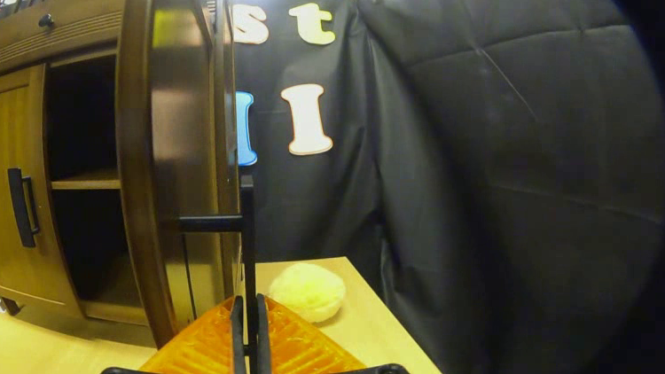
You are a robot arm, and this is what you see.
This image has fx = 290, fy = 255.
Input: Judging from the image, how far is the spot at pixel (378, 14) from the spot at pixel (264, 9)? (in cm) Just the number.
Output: 52.3
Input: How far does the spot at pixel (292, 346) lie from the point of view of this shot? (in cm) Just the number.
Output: 8.8
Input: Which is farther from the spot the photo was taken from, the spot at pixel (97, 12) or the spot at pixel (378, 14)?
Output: spot at pixel (378, 14)
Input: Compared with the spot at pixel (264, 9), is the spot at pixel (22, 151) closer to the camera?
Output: Yes
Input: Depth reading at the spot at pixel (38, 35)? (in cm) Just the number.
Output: 19.5
